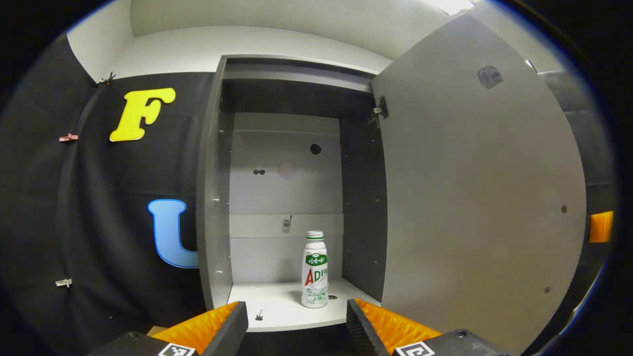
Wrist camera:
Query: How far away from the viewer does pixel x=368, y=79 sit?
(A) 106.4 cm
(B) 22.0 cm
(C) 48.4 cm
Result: (C)
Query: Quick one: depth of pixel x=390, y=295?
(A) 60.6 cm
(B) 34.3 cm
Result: (B)
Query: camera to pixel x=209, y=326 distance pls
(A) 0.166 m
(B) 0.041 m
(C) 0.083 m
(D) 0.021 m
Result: (C)
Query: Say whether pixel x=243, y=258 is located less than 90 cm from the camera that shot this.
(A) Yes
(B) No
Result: (A)
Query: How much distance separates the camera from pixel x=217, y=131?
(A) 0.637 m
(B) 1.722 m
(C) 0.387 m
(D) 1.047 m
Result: (C)
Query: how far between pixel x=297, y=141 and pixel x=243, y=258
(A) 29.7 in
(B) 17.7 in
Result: (B)
